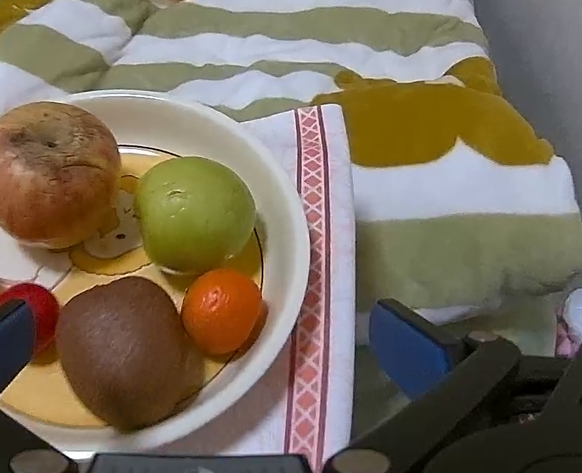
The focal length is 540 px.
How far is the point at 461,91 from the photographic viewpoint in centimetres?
48.9

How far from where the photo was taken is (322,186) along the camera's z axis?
308mm

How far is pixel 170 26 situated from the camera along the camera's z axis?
69.9 centimetres

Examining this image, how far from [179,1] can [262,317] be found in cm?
63.1

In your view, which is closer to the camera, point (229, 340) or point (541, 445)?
point (541, 445)

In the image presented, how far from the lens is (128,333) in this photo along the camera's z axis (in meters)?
0.201

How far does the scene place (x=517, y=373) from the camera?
0.297 ft

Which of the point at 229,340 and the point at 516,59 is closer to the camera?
the point at 229,340

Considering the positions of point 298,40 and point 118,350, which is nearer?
point 118,350

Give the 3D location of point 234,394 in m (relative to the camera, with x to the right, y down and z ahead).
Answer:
(-0.020, 0.060, 0.202)

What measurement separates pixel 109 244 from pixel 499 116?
36.1 cm

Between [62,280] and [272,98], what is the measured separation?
1.097 ft

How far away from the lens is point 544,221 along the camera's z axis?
1.393 feet

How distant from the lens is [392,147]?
0.458 m

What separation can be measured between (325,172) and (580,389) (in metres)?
0.246

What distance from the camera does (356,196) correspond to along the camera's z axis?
447mm

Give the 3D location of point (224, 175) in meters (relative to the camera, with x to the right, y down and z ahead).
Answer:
(-0.029, -0.027, 0.239)
